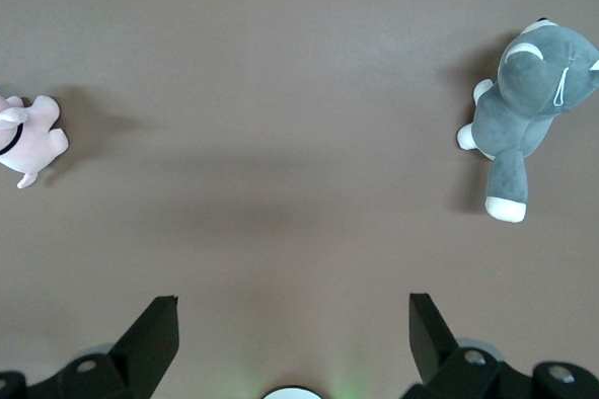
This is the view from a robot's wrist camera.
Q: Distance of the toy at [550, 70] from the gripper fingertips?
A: Roughly 443 millimetres.
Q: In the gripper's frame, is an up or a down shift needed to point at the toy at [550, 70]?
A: Up.
